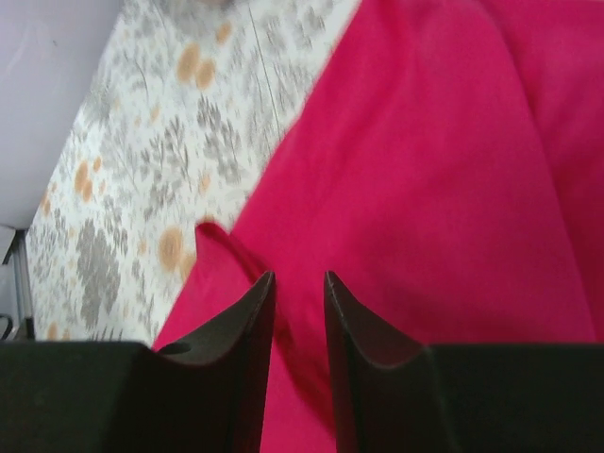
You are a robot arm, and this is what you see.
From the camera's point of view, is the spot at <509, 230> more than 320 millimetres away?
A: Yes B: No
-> B
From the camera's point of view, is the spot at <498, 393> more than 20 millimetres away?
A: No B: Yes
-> B
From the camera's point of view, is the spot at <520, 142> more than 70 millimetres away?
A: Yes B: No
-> A
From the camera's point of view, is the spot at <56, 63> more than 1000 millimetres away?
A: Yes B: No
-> B
